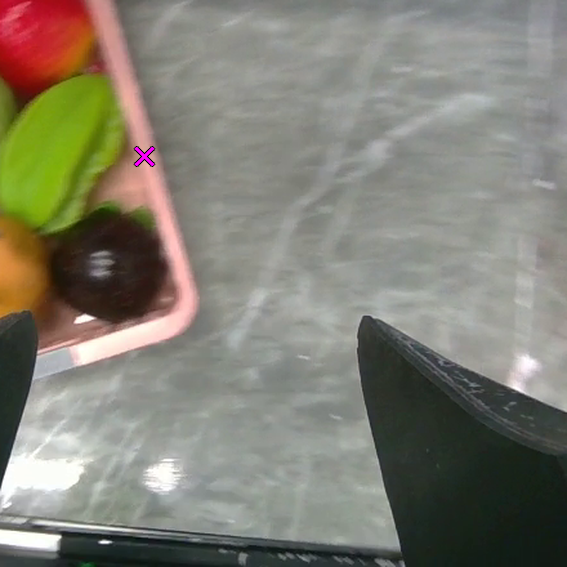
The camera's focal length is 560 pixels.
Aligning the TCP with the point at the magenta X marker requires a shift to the left.
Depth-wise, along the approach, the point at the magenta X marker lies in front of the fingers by 139 mm.
